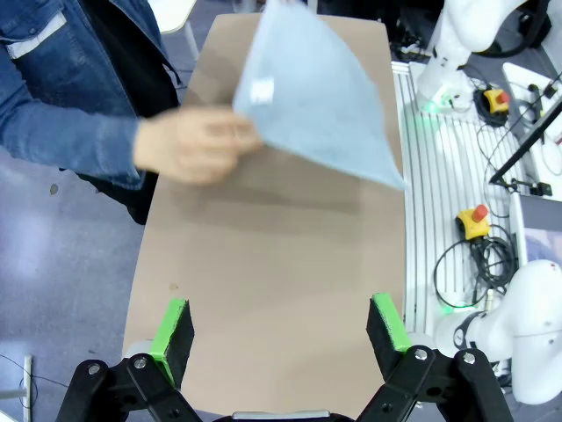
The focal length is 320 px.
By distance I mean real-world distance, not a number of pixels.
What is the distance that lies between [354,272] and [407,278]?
0.22 m

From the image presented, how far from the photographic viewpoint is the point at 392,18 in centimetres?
177.4

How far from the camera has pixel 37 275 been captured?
159.6 cm

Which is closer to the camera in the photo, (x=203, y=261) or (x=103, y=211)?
(x=203, y=261)

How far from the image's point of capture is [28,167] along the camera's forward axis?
73.61 inches

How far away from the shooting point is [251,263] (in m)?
0.68

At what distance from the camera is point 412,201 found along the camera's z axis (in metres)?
0.86

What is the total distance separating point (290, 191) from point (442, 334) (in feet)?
1.73

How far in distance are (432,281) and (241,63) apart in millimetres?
830

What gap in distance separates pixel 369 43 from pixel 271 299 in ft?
2.71

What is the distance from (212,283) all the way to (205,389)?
0.759ft

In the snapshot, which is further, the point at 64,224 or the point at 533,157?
the point at 64,224

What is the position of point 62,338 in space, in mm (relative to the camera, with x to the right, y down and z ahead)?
(-1274, 711, 1471)

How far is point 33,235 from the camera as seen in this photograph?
5.533ft

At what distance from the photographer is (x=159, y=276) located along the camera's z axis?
673 millimetres

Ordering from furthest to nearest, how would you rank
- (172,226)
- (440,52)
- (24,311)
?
(24,311) → (440,52) → (172,226)

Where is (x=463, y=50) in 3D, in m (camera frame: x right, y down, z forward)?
(0.546, -0.494, 0.745)

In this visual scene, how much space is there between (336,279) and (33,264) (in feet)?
6.50

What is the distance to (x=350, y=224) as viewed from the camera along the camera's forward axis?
0.69 meters

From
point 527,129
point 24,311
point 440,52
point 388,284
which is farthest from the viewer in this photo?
point 24,311

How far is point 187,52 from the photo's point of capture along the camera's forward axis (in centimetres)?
215.1

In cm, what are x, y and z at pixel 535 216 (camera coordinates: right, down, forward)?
(78.8, 0.0, 75.8)

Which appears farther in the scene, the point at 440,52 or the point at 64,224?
the point at 64,224
